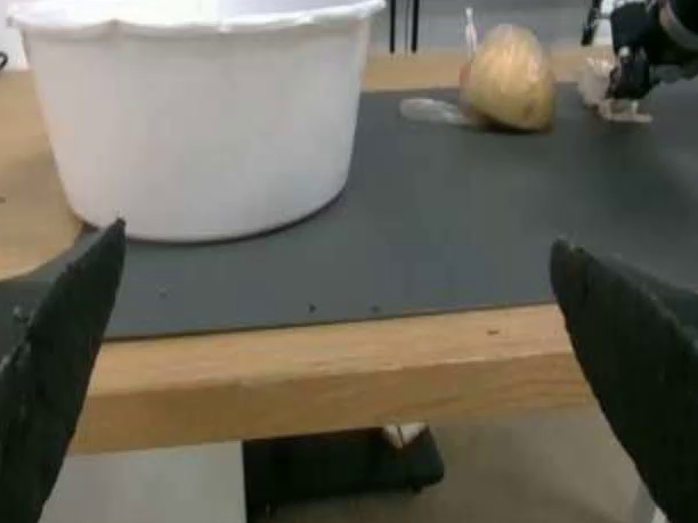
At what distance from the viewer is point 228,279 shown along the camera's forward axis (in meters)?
0.27

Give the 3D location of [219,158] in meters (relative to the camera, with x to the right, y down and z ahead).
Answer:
(-0.065, -0.039, 0.272)

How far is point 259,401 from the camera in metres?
0.21

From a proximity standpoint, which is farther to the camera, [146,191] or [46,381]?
[146,191]

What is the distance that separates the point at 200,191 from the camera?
0.911 ft

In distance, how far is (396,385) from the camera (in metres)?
0.22

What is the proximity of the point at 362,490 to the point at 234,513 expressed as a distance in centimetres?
31.2

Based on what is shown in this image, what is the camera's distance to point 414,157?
1.381 feet

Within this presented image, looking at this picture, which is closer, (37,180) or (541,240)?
(541,240)

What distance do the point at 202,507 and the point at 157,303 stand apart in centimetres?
91.6

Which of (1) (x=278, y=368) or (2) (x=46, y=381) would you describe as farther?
(1) (x=278, y=368)

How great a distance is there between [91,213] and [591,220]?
0.937 ft

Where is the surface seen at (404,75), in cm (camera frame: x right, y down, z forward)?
(6.7, -17.6, 70.5)

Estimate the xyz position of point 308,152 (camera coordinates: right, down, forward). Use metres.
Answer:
(-0.023, -0.045, 0.300)

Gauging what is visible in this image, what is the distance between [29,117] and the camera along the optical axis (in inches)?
20.84

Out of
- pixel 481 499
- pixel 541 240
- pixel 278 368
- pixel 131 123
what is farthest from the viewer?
pixel 481 499

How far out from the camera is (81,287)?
99 mm

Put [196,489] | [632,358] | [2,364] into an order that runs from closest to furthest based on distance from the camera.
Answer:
[2,364] → [632,358] → [196,489]

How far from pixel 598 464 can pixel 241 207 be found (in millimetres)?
1337

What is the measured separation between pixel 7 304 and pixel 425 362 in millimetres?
164

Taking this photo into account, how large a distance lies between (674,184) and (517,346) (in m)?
0.22

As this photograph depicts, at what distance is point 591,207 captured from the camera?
34.8 cm

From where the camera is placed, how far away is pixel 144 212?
28.1 cm
